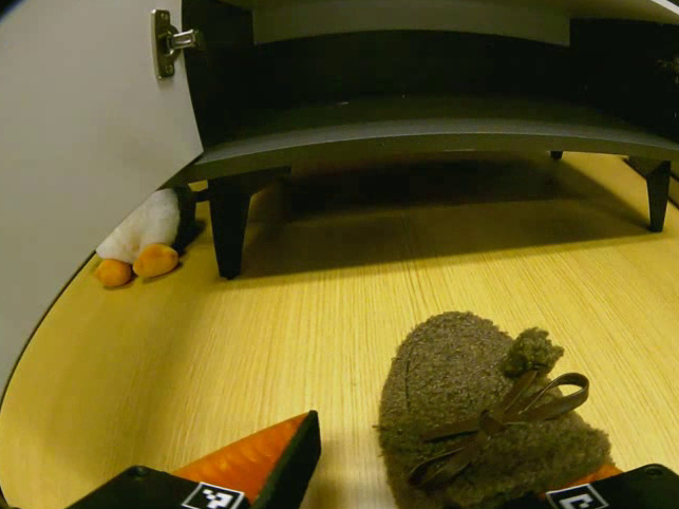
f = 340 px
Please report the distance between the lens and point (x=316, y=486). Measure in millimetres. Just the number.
131

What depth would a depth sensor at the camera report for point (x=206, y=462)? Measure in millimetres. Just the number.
95

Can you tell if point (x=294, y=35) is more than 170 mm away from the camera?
yep

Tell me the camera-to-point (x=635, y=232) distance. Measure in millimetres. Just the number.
250

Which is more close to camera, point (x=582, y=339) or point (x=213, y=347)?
point (x=582, y=339)

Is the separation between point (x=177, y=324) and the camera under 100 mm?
nope

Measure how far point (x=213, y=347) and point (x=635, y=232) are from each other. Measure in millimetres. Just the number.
408

